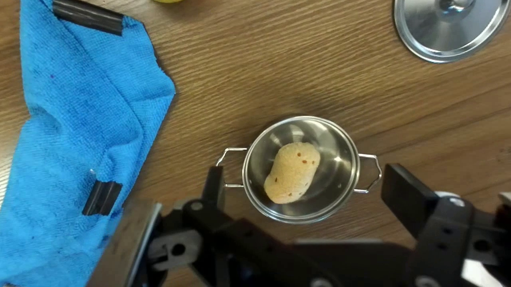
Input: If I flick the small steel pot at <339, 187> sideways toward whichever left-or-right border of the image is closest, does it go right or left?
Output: right
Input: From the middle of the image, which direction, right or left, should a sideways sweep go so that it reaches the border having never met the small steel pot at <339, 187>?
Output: left
